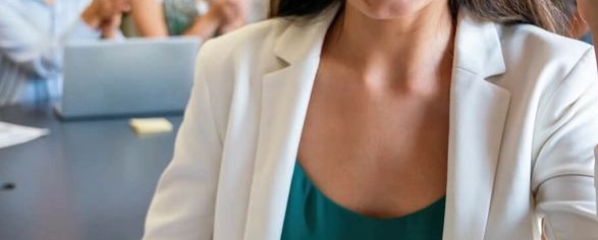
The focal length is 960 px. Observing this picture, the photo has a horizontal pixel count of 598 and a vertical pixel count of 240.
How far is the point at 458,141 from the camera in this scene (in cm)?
104

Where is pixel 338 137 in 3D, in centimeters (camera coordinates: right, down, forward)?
(5, 2, 117)

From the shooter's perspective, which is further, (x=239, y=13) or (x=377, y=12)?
(x=239, y=13)

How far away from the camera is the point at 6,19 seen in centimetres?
314

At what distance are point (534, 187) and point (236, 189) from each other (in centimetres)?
35

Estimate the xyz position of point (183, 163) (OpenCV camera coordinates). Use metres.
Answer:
(-0.14, 0.05, 1.19)

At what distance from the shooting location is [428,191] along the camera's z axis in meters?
1.10

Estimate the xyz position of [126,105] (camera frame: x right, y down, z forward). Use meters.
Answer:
(-0.45, -0.04, 2.47)

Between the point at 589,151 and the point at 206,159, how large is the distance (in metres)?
0.46

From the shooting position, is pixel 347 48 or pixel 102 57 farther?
pixel 102 57

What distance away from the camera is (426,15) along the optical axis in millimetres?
1151

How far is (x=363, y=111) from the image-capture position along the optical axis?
1.17 meters

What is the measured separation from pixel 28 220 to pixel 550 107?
38.6 inches

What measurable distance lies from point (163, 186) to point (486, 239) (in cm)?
42

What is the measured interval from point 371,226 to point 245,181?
162mm

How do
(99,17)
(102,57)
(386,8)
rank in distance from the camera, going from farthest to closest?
(99,17) > (102,57) > (386,8)

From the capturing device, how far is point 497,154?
1.03 m

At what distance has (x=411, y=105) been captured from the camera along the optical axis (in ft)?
3.79

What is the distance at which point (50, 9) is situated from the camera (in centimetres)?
333

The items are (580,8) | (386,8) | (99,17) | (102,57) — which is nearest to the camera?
(580,8)

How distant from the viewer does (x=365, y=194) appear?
1130 mm

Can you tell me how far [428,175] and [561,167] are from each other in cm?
18

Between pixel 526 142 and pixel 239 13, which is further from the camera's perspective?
pixel 239 13
